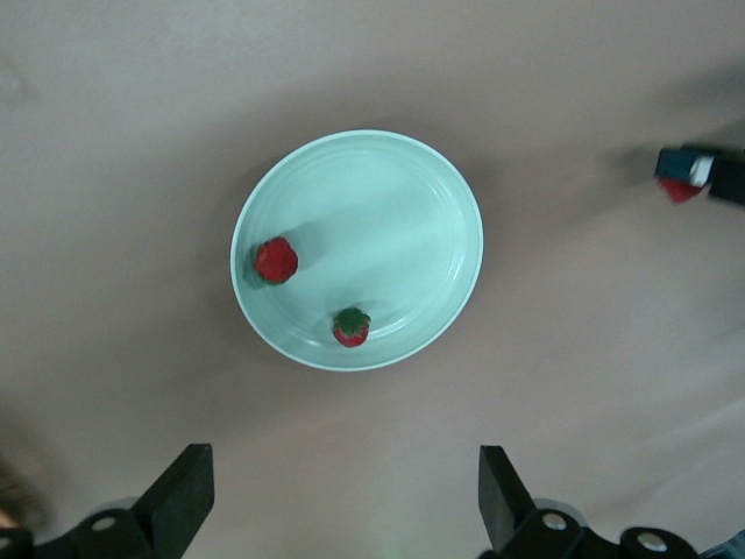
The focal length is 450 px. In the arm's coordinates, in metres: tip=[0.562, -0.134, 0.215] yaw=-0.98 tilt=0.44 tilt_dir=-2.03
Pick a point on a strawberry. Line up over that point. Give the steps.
Strawberry: at (275, 262)
Where the gripper would land: (298, 243)
Offset right in the picture: about -0.019 m
Offset up in the picture: about -0.004 m
Picture right, in the arm's axes = (cos(yaw), sin(yaw)) = (cos(-0.98), sin(-0.98)) = (0.557, -0.830)
Picture up, in the arm's axes = (-sin(yaw), cos(yaw)) = (0.830, 0.557)
Move = offset right * picture right + offset up * picture up = -0.019 * (0.557, -0.830) + (-0.004) * (0.830, 0.557) = (-0.014, 0.014) m
Goal = tip + move = (0.562, -0.134) + (-0.014, 0.014) = (0.548, -0.120) m
Length of the move = sqrt((-0.014)^2 + 0.014^2) = 0.01980 m
Lined up before moving (within 0.02 m)? 0.01980 < 0.02, so yes
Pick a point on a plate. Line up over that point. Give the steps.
Plate: at (378, 218)
Where the gripper would land: (298, 243)
Offset right in the picture: about 0.065 m
Offset up in the picture: about 0.014 m
Picture right, in the arm's axes = (cos(yaw), sin(yaw)) = (cos(-0.98), sin(-0.98)) = (0.557, -0.830)
Picture up, in the arm's axes = (-sin(yaw), cos(yaw)) = (0.830, 0.557)
Move = offset right * picture right + offset up * picture up = 0.065 * (0.557, -0.830) + 0.014 * (0.830, 0.557) = (0.048, -0.046) m
Goal = tip + move = (0.562, -0.134) + (0.048, -0.046) = (0.610, -0.180) m
Length of the move = sqrt(0.048^2 + (-0.046)^2) = 0.066 m
Lined up before moving (within 0.02 m)? 0.066 >= 0.02, so no
